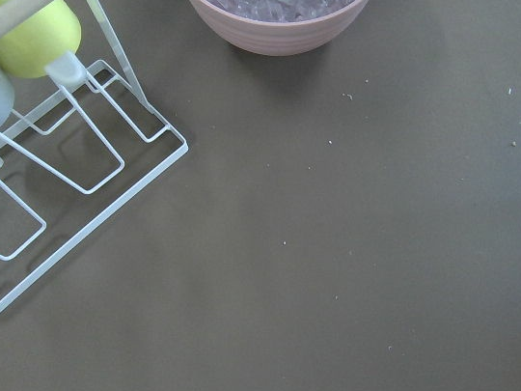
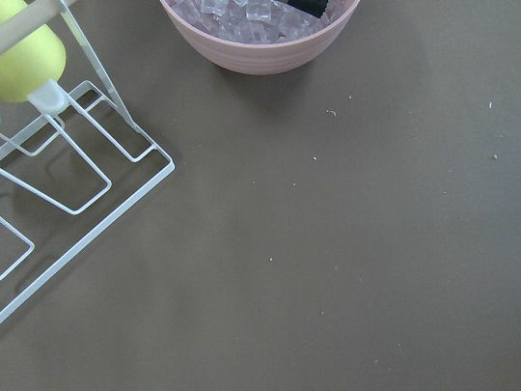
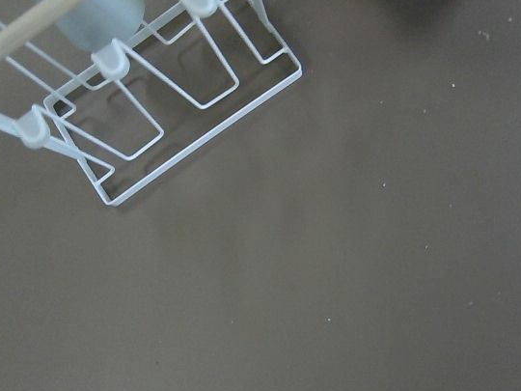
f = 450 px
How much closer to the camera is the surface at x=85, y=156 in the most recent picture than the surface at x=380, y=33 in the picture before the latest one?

7.6 cm

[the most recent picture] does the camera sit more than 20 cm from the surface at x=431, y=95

Yes

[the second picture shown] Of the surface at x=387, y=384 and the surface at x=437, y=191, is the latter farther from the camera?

Yes

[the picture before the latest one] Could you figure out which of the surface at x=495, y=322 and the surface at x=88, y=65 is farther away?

The surface at x=88, y=65

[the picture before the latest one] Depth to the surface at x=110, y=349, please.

Approx. 38.2 cm

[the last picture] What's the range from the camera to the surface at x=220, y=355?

Approx. 40.6 cm

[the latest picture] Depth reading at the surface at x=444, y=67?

Approx. 40.8 cm

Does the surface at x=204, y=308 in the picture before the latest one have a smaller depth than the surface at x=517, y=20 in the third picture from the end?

Yes

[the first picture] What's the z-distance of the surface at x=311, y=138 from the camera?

Approx. 44.0 cm

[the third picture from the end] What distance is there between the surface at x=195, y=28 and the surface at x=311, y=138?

Approx. 17.4 cm

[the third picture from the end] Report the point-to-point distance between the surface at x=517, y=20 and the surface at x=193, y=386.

Approx. 49.7 cm

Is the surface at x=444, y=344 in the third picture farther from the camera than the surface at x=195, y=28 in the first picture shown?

No

